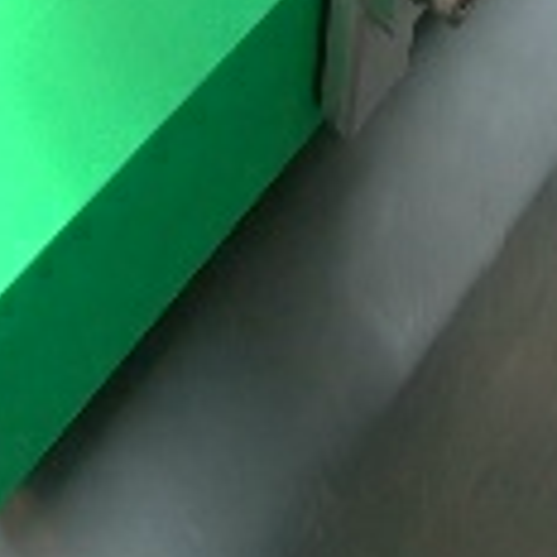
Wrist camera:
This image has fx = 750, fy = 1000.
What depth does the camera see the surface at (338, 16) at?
It's 0.13 m away.
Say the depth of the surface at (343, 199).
Somewhere near 0.16 m.
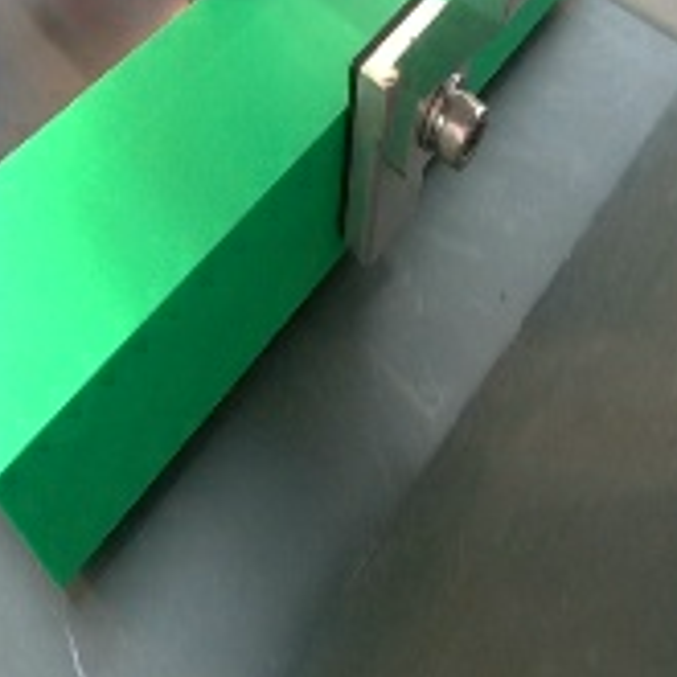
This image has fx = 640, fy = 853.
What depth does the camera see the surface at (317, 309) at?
It's 0.15 m away.
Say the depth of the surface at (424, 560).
Somewhere near 0.11 m.
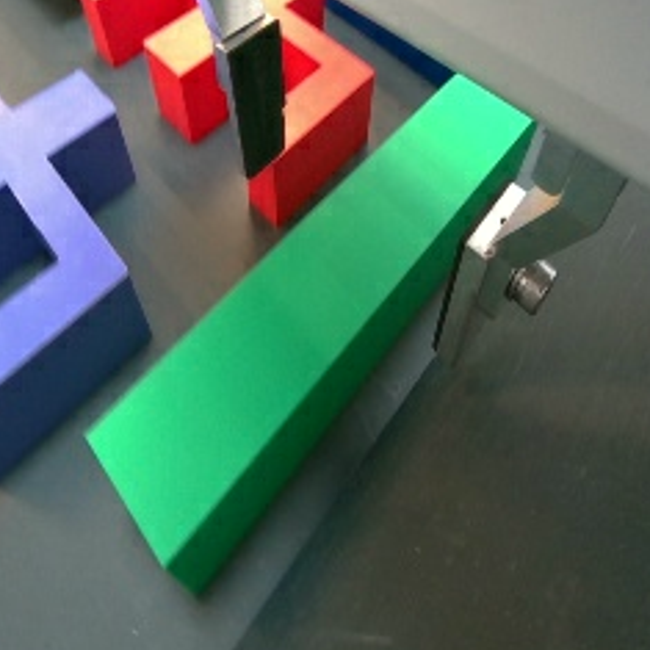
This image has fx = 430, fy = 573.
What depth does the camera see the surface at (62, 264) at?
It's 0.15 m away.
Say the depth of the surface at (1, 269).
Somewhere near 0.18 m.
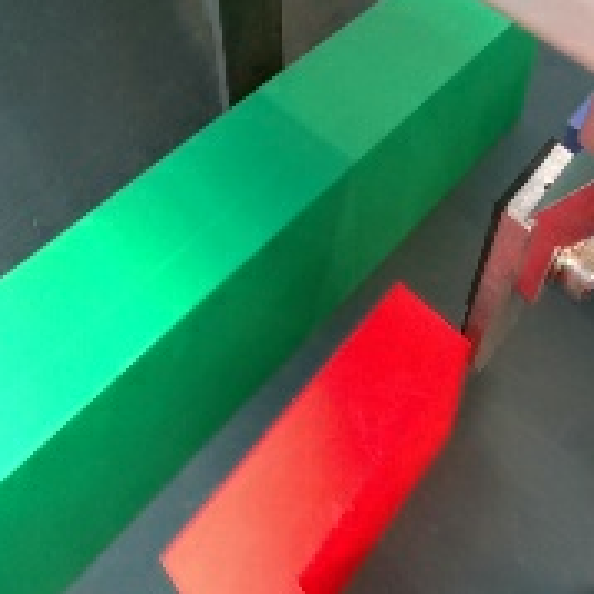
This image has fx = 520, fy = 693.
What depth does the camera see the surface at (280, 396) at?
It's 0.14 m away.
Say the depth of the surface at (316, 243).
Somewhere near 0.13 m.
